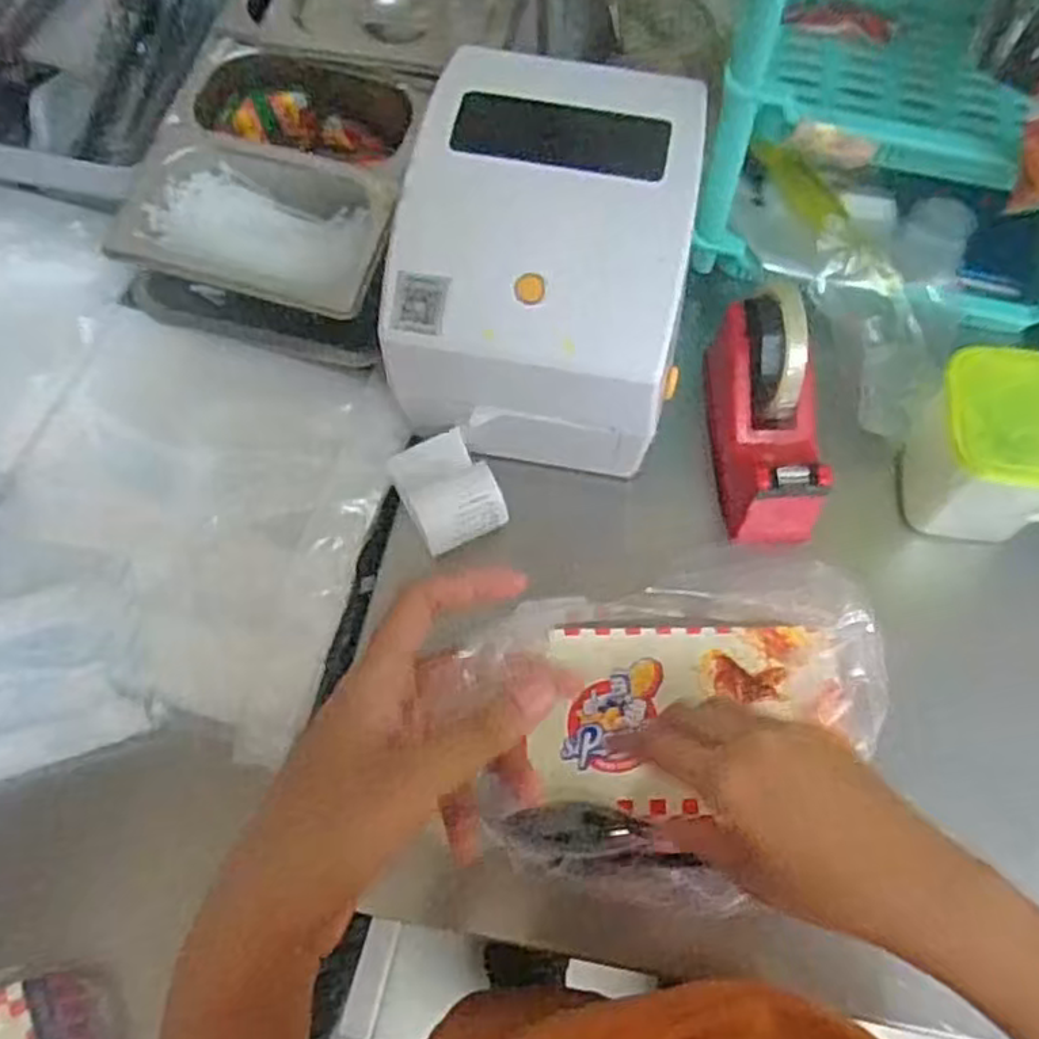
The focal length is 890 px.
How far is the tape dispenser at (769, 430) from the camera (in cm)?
60.1
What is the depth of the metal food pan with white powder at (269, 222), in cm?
60.5
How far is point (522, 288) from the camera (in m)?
0.51
